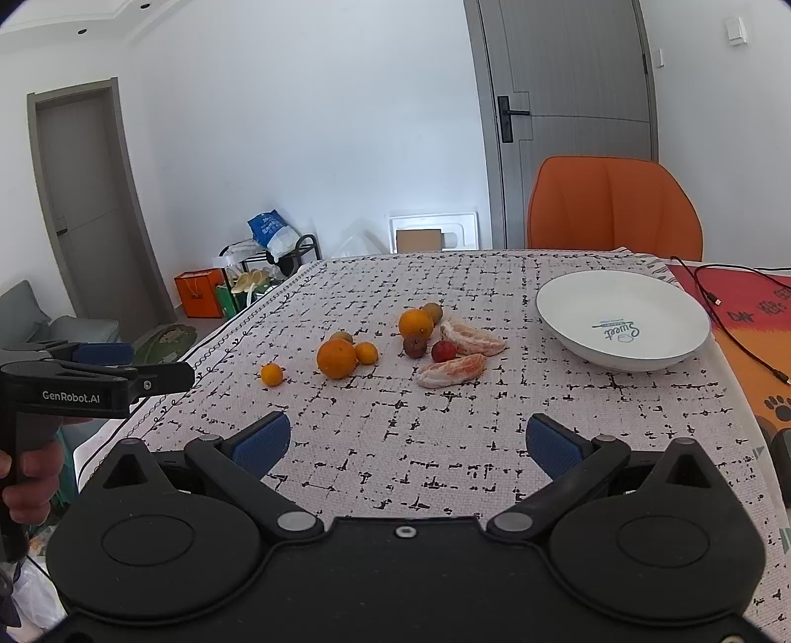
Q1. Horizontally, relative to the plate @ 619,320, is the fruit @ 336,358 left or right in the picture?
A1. left

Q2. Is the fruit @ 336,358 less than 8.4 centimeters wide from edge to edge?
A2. yep

